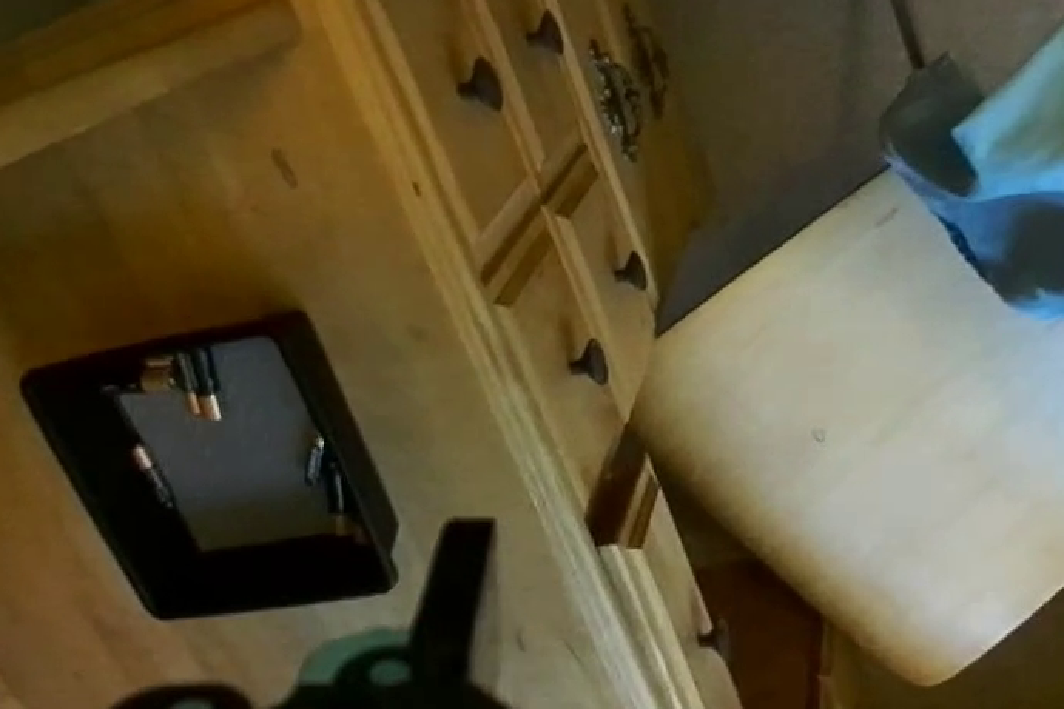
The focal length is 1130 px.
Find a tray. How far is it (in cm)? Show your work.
Location: (216, 588)
Opposite edges: (179, 334), (245, 612)
Size in the image = sqrt((245 - 179)^2 + (612 - 334)^2) = 286 px
Real size: about 17.1 cm
Distance = focal length * real size / size in the image = 1130 * 17.1 / 286 = 67.6 cm
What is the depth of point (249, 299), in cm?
63.4
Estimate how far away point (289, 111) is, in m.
0.573
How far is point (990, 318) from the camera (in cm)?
91.6
